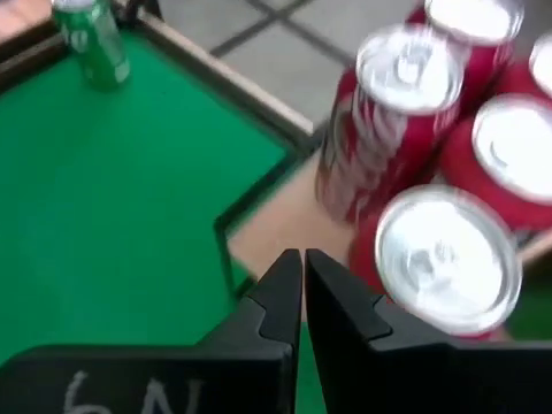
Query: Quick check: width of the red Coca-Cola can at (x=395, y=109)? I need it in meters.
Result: 0.057
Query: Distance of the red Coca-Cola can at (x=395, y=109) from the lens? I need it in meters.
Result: 0.172
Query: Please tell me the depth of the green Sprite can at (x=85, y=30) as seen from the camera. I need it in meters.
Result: 0.440
